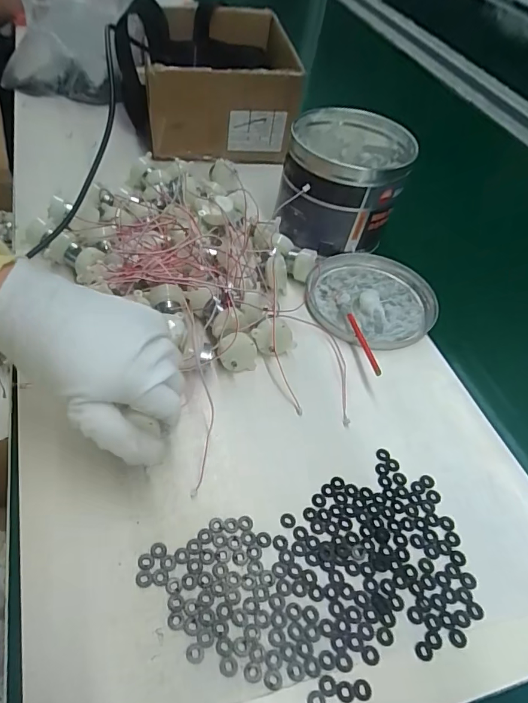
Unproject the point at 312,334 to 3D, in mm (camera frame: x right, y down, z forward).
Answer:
(43, -12, 411)

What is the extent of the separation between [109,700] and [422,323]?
1.340 feet

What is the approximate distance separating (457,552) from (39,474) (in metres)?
0.302

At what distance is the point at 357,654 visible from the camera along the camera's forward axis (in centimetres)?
24.0

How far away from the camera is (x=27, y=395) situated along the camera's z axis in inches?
12.73

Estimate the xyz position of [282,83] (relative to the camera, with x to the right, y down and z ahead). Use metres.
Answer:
(0.016, -0.308, 0.551)

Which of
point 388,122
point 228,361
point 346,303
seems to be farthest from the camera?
point 388,122

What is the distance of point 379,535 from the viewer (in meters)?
0.293

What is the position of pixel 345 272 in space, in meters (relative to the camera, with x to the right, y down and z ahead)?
(0.084, -0.080, 0.486)

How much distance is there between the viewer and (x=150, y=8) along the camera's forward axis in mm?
584

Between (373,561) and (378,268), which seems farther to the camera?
(378,268)

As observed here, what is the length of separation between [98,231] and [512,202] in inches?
43.76

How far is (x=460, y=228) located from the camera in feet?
4.160

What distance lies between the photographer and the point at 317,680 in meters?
0.226

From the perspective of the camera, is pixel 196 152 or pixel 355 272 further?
pixel 196 152

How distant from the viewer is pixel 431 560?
0.946ft

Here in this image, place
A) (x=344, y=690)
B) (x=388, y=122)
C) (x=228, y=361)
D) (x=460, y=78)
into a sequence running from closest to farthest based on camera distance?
(x=344, y=690) → (x=228, y=361) → (x=388, y=122) → (x=460, y=78)

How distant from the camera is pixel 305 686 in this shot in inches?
8.80

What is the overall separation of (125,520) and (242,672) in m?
0.118

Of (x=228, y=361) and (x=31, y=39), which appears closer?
(x=228, y=361)

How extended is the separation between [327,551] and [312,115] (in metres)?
0.445

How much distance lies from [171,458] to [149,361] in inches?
3.31

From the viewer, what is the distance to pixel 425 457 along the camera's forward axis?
1.128 feet
